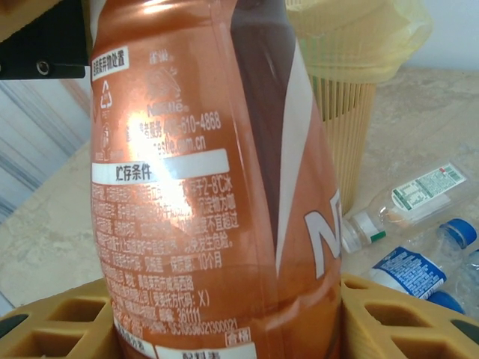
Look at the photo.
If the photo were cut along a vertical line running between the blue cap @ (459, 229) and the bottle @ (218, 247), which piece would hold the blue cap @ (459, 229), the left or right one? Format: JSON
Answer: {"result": "right"}
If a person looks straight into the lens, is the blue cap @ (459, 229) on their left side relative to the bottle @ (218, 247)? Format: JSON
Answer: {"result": "yes"}
